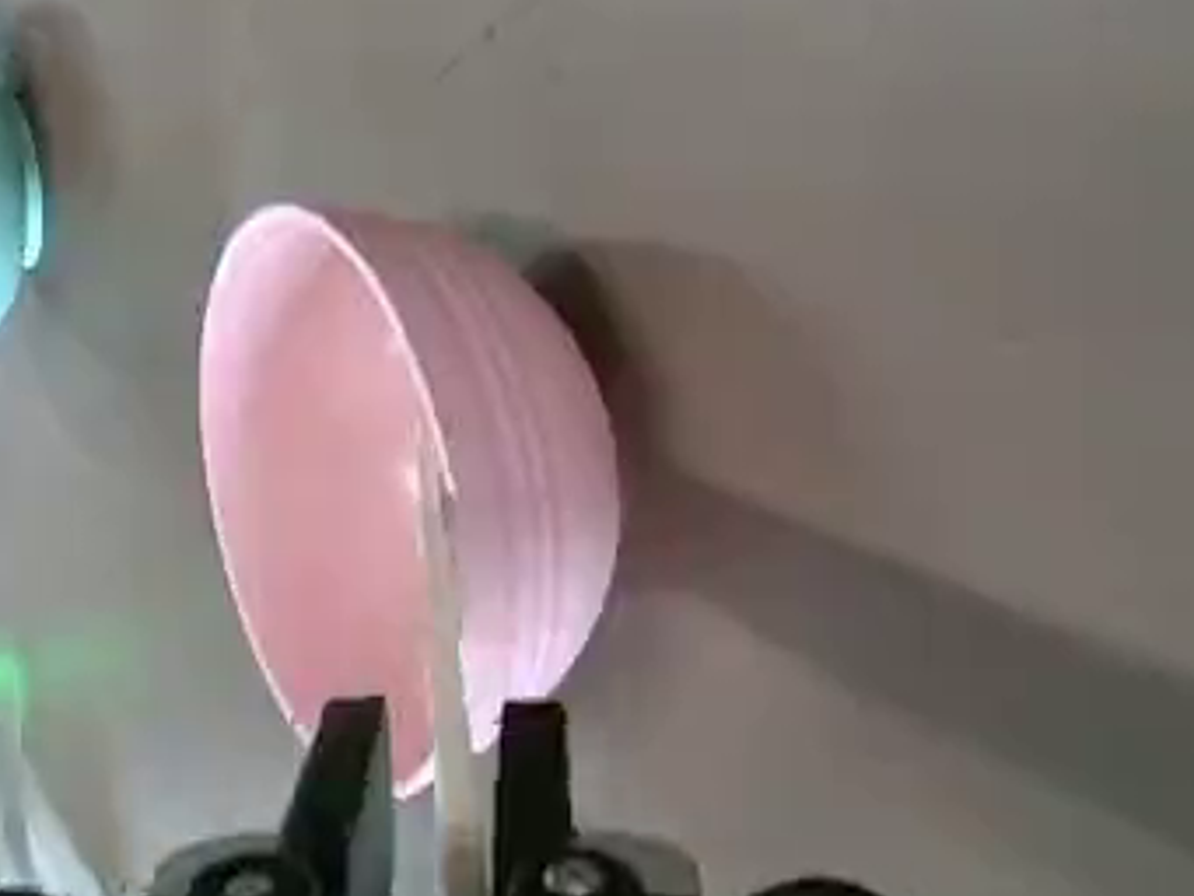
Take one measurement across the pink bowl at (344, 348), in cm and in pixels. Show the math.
Actual span: about 10.7 cm
Opposite edges: (400, 223), (424, 782)
Span in the image = sqrt((424 - 400)^2 + (782 - 223)^2) = 560 px
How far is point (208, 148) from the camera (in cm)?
45.7
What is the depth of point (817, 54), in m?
0.222
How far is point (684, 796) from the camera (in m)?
0.277
